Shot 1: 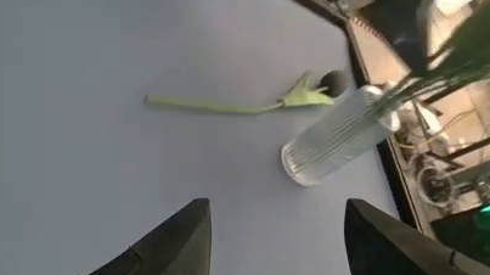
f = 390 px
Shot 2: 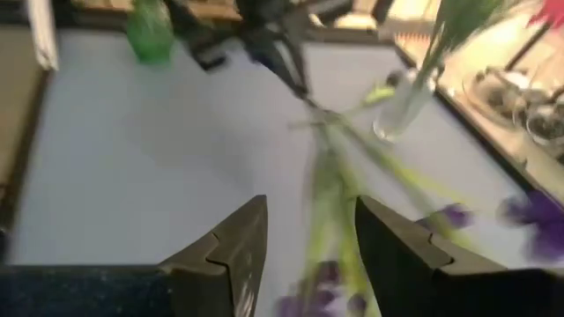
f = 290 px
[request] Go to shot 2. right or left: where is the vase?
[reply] right
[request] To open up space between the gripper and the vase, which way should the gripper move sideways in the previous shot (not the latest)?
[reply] left
